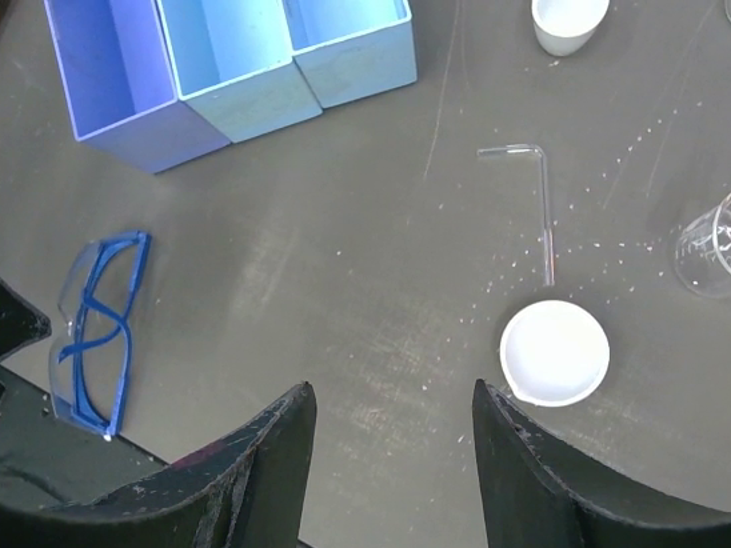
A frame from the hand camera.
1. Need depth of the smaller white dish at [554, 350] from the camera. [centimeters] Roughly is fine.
The smaller white dish at [554, 350] is at a depth of 33cm.
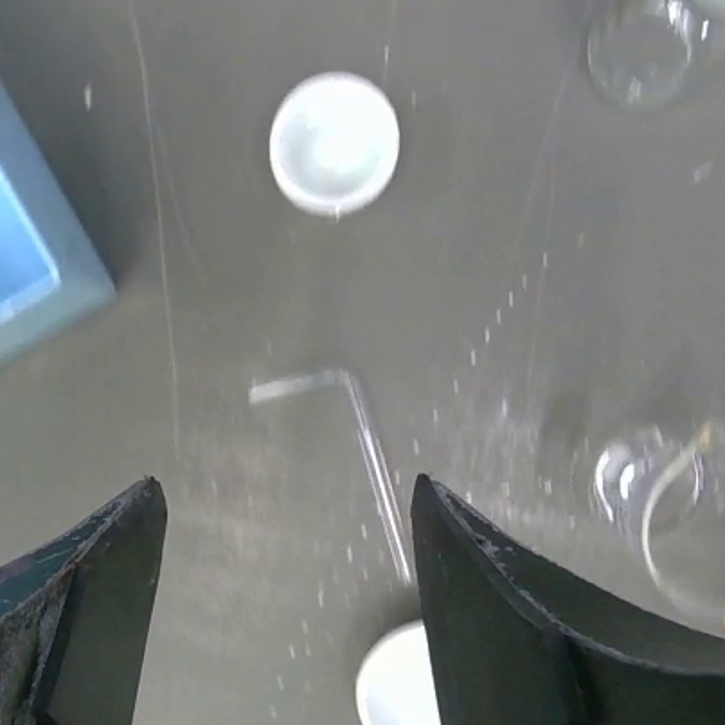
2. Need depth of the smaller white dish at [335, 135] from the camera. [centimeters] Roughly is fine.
The smaller white dish at [335, 135] is at a depth of 25cm.
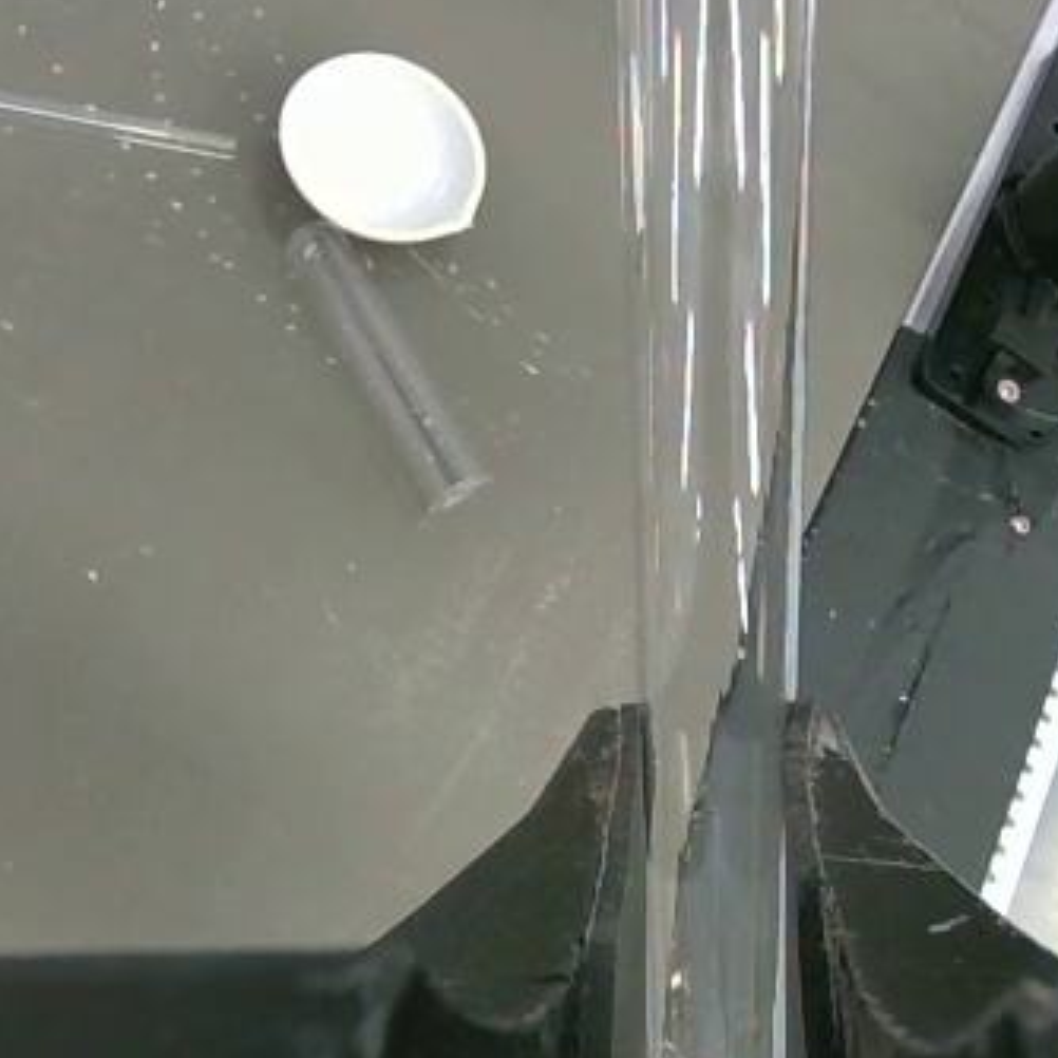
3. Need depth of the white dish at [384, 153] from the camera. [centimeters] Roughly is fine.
The white dish at [384, 153] is at a depth of 40cm.
